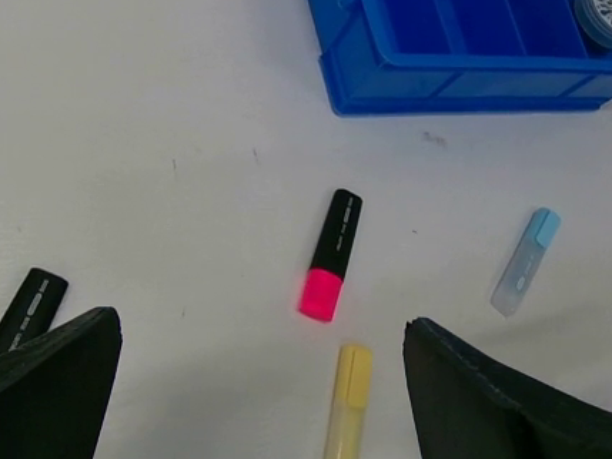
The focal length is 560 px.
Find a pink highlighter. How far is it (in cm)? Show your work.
Position in the image: (324, 285)
Edges: (315, 250), (348, 260)
Size in pixels = √((348 − 315)² + (260 − 250)²) = 34 px
Physical size ≈ 2.5 cm
Distance from the camera = focal length × physical size / size in pixels = 560 × 2.5 / 34 = 41.2 cm
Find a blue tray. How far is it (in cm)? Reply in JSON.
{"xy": [425, 9], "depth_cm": 47.1}
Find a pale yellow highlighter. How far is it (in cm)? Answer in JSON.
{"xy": [355, 358], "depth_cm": 39.8}
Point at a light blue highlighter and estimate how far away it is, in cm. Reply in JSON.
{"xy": [542, 228], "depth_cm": 50.3}
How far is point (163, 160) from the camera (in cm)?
39.5
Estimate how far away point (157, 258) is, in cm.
37.5
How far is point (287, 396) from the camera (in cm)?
38.5
